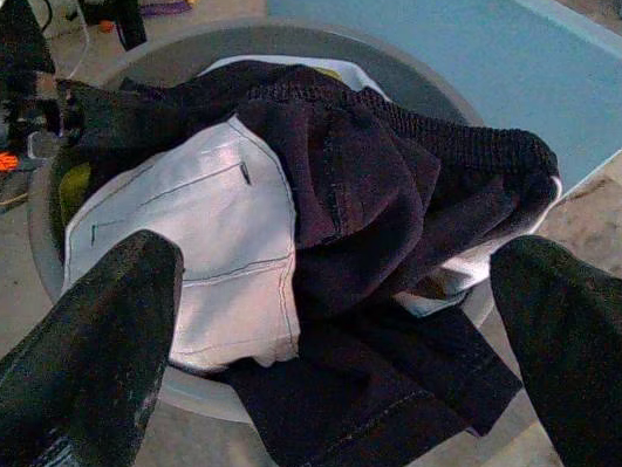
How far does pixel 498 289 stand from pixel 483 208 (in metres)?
0.15

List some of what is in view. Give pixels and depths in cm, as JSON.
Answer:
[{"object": "dark garment", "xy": [398, 184], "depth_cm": 21.6}, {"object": "grey laundry basket", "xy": [182, 60], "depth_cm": 41.0}]

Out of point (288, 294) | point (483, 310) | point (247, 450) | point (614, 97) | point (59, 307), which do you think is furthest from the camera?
point (247, 450)

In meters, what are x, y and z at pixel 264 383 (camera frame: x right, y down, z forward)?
(-0.022, 0.069, 0.219)

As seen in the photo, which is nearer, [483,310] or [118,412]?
[118,412]

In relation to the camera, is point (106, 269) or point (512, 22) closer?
point (106, 269)

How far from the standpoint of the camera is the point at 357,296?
0.730ft

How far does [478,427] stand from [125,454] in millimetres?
167

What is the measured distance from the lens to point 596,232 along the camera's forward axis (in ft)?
3.43

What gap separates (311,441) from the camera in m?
0.19

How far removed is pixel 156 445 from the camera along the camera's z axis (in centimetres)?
76.7

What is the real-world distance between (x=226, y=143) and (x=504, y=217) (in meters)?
0.15

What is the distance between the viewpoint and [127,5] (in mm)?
796

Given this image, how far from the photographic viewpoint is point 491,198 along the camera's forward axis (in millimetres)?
248

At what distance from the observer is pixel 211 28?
0.41 meters

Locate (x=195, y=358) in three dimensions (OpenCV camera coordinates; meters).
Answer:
(-0.054, 0.059, 0.223)

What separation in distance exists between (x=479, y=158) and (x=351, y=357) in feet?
0.46

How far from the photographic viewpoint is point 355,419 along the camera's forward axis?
0.19m
